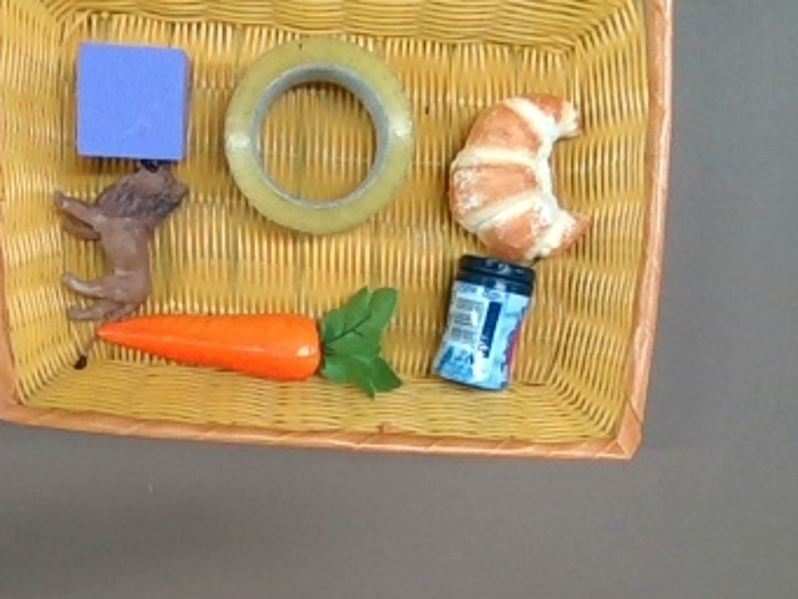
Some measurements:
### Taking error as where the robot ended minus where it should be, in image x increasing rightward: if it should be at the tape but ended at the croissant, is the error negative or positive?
Positive.

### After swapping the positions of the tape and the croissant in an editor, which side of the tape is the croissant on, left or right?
Left.

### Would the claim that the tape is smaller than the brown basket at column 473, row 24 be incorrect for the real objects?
No.

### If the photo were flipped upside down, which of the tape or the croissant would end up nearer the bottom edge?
The tape.

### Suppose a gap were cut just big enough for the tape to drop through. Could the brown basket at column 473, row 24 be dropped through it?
No.

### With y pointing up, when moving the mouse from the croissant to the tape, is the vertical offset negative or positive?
Positive.

